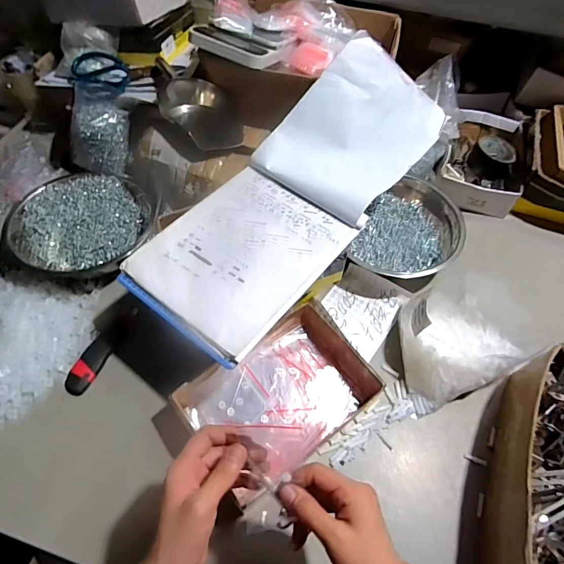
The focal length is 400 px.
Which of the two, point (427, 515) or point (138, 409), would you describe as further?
point (138, 409)

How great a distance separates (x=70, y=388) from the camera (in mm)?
606

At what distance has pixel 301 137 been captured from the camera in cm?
64.4

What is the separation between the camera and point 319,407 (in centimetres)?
58.3

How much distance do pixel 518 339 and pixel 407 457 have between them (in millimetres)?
248

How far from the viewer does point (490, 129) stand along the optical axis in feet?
3.004

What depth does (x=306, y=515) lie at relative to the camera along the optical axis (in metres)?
0.367

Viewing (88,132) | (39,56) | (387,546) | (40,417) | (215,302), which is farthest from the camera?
(39,56)

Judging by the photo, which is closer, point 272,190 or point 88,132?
point 272,190

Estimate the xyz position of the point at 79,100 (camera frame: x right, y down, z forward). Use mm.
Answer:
(-389, -349, 777)

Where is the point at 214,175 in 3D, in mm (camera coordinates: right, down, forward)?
(-113, -179, 679)

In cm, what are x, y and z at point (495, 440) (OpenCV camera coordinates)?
(31.2, 23.1, 58.8)

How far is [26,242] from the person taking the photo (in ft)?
2.311

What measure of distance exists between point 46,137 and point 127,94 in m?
0.281

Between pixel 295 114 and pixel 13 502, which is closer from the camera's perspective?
pixel 13 502

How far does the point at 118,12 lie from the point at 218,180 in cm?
41.9

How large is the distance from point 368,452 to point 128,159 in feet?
2.382

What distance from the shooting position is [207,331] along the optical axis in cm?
50.4

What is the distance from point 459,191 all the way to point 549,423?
1.522 feet

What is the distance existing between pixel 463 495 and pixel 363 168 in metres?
0.493

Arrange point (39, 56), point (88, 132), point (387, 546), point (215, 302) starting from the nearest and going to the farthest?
1. point (387, 546)
2. point (215, 302)
3. point (88, 132)
4. point (39, 56)

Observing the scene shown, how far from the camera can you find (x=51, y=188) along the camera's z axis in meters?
0.744

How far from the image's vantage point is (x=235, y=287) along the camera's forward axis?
540mm
